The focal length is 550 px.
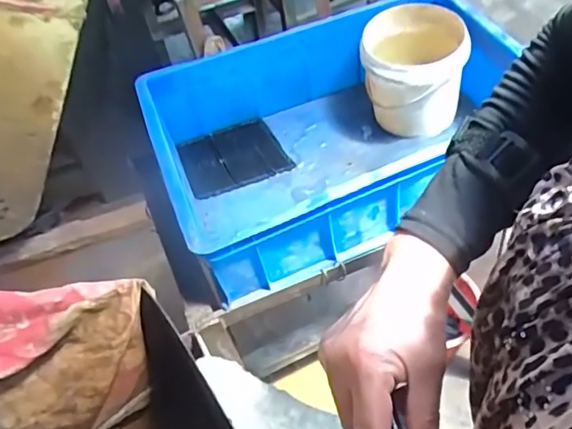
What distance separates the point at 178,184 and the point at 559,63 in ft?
1.516

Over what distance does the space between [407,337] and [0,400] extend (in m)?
0.360

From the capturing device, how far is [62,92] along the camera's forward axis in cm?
123.3

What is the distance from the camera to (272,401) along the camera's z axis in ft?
1.904

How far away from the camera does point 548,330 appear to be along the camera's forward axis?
8.76 inches

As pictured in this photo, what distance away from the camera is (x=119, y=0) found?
4.334ft

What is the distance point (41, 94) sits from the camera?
1.214 m

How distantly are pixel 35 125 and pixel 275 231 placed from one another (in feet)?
2.863

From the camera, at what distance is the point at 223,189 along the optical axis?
843 mm

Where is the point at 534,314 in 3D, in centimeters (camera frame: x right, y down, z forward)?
(10.8, 4.3, 23.1)

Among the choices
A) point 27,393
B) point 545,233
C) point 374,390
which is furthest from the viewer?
point 27,393

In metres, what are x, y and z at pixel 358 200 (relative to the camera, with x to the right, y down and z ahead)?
(0.089, -0.017, 0.665)

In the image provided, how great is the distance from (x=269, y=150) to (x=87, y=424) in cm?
49.0

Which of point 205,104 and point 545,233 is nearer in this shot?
point 545,233

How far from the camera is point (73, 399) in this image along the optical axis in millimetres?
511

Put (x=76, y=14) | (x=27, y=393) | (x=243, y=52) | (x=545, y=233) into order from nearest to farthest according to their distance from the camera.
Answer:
1. (x=545, y=233)
2. (x=27, y=393)
3. (x=243, y=52)
4. (x=76, y=14)

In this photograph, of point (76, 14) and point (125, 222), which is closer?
point (76, 14)

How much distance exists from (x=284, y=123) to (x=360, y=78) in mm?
160

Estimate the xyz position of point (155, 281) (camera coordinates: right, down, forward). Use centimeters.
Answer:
(-36.9, 19.1, 161.9)

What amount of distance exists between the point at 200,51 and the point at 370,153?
66.7cm

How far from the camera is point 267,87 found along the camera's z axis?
86.6 cm

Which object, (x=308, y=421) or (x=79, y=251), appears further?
(x=79, y=251)

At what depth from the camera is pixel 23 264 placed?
158.9cm
